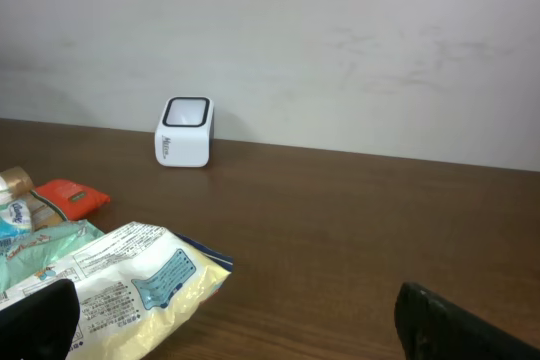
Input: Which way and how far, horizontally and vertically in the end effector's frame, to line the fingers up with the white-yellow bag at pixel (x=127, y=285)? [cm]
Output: 9.1 cm left / 12.3 cm down
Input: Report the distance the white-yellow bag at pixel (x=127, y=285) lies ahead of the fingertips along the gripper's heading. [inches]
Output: about 5.4 in
